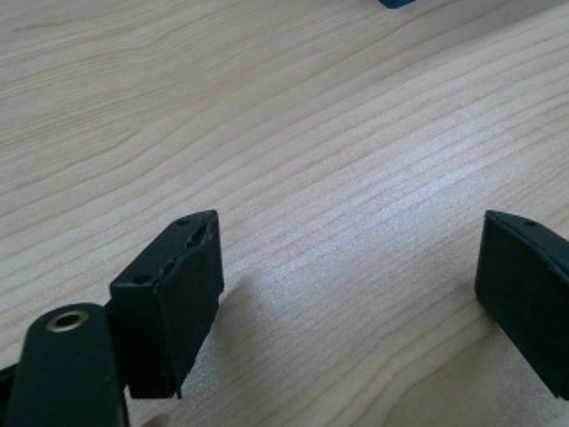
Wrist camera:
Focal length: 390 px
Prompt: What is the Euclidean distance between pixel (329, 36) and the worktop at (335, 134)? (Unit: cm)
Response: 5.4 cm

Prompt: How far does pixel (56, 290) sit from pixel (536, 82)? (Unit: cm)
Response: 17.4 cm

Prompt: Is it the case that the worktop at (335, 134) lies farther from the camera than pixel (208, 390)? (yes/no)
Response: yes

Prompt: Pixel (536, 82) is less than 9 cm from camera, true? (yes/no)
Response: no

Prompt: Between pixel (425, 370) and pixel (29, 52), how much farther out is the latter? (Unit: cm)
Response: 8.6 cm

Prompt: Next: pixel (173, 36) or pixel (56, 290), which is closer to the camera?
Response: pixel (56, 290)

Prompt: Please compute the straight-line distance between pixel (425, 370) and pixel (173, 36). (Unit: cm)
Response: 16.4 cm

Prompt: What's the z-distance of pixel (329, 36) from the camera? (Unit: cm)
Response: 16.1 cm

